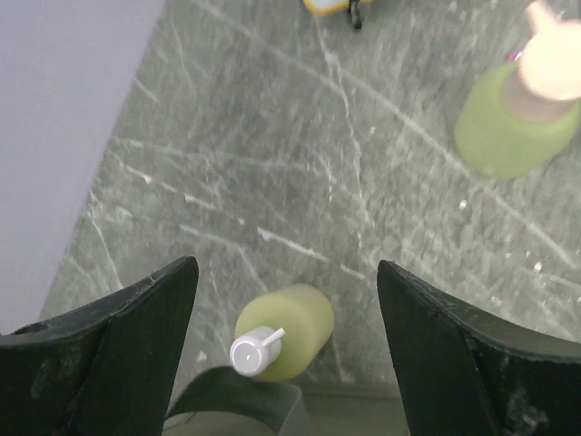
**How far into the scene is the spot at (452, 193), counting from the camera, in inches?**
15.2

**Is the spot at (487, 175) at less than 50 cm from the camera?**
yes

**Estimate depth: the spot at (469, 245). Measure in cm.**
37.8

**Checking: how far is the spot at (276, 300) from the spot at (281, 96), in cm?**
26.5

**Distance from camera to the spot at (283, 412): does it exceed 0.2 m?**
yes

